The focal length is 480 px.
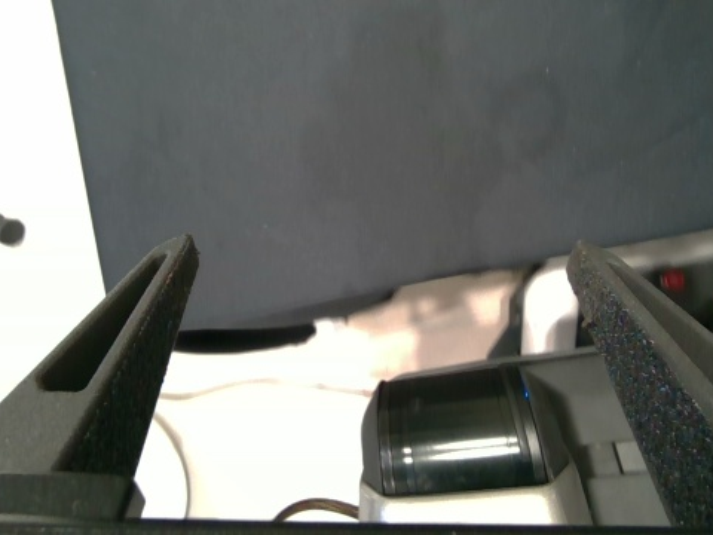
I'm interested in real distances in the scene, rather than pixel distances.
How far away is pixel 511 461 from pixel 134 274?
17.5cm

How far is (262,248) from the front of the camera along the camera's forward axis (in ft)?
1.157

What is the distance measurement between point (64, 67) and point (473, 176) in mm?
334

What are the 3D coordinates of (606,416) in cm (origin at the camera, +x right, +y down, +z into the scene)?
(16.8, 10.0, 32.7)

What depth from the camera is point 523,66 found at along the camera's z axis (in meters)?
0.315

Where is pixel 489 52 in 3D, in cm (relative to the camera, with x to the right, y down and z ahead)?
(8.7, -14.2, 31.9)

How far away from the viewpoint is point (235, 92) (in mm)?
352

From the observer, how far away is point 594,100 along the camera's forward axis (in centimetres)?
30.8

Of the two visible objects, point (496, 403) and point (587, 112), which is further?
point (587, 112)

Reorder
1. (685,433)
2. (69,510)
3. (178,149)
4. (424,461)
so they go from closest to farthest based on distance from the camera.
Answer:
(69,510)
(685,433)
(424,461)
(178,149)

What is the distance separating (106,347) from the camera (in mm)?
88

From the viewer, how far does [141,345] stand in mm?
89

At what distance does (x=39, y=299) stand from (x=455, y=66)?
1.236 ft

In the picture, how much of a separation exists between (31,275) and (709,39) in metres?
0.518

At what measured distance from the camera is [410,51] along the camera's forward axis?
12.94 inches

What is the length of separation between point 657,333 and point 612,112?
26.3 centimetres

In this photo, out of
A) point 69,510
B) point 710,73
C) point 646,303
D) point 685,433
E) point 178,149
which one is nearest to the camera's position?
point 69,510

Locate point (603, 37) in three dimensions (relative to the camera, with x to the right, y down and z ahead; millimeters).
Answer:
(156, -145, 306)

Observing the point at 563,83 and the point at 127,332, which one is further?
the point at 563,83

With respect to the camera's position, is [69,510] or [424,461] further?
[424,461]

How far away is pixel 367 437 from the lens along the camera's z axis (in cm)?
23.3

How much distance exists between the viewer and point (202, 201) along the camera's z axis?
35.9 centimetres

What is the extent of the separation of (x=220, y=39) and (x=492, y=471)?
33.6cm
